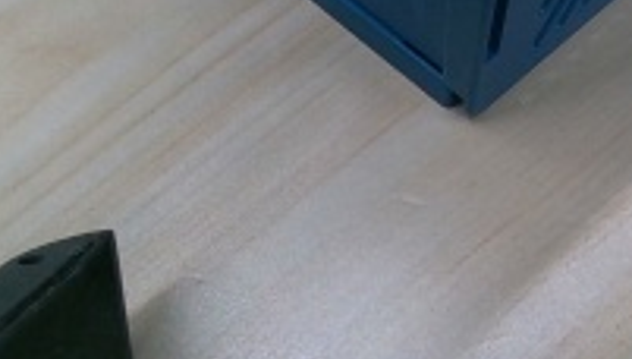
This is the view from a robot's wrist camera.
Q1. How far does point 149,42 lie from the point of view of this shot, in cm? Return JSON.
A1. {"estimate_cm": 13.2}

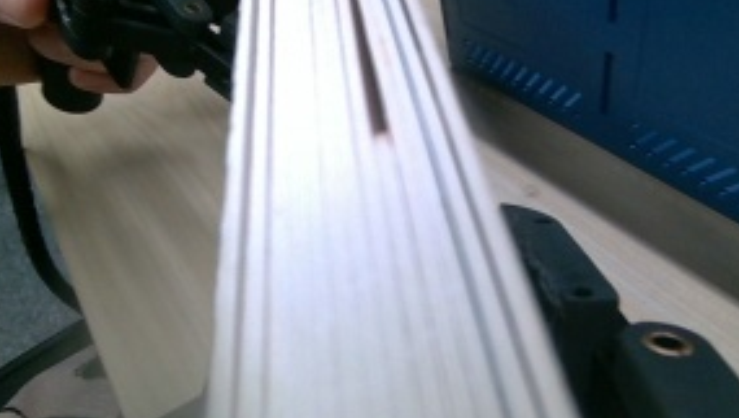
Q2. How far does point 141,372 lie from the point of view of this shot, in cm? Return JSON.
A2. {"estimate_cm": 18.5}

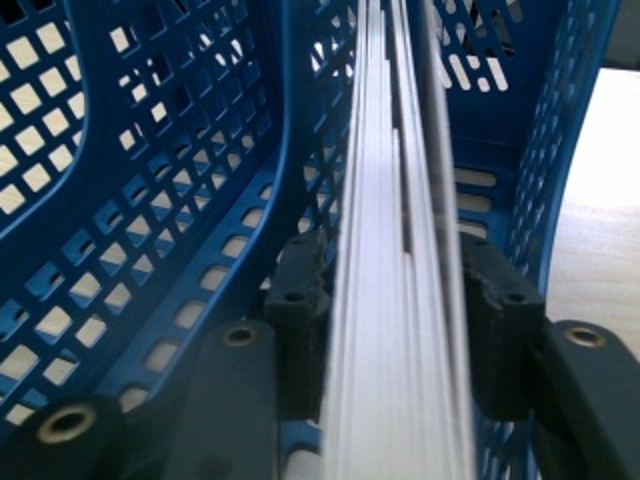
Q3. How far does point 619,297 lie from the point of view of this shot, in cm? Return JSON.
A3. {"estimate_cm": 20.8}

